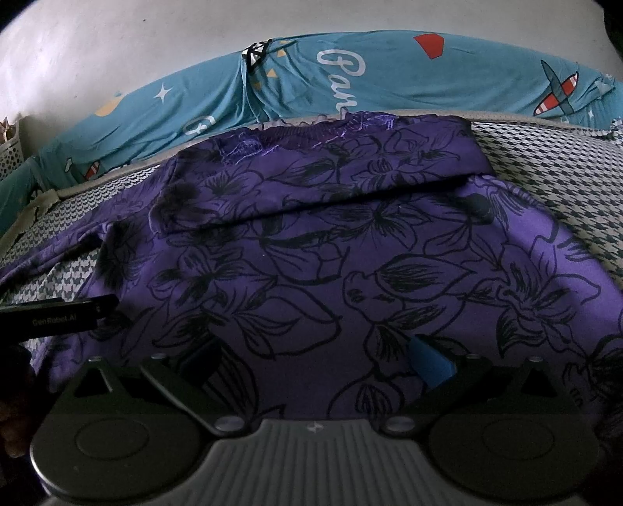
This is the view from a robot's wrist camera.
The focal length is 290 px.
From where this photo was taken, how far away is the spot at column 390, row 459? Tell me briefly.
That's 1.8 inches.

For this image, determine the depth of the spot at column 104, row 139. Tell me briefly.
Looks like 19.5 inches.

Seen from the camera, which is farther off, the spot at column 253, row 92 or the spot at column 445, row 191? Tell me briefly.
The spot at column 253, row 92 is the farther one.

What is the depth separation between the spot at column 426, row 118 and the spot at column 148, row 45, the farther of the two? Tell me briefly.
Around 3.3 inches deeper.

How far is the spot at column 280, row 25 from me, looking through this camera? Tell me briefly.
16.9 inches.

What's the distance between the spot at column 390, row 459 and the spot at column 426, row 118? Tell me briefly.
approx 16.5 inches

